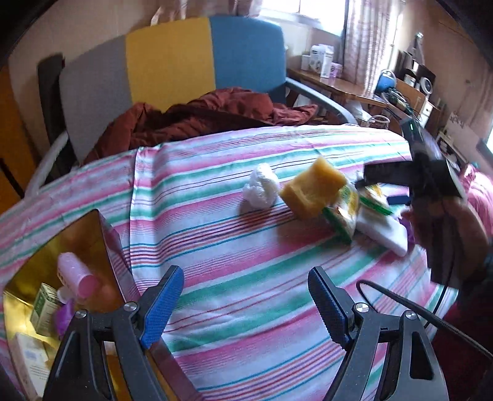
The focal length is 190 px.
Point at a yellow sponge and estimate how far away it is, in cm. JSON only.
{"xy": [315, 188], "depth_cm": 22.1}
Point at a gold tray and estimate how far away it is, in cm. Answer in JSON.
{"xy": [89, 237], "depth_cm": 18.9}
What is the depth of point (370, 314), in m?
0.061
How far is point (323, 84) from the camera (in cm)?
76.4
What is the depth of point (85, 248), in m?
0.192
